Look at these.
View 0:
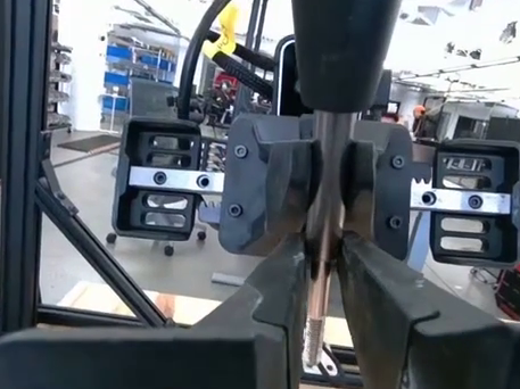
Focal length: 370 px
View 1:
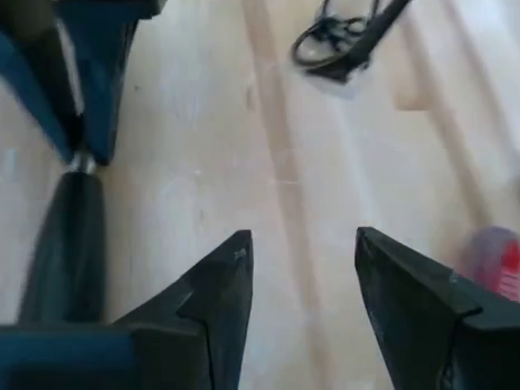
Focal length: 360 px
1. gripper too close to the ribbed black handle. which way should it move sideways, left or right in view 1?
right
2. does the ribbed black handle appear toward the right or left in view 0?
right
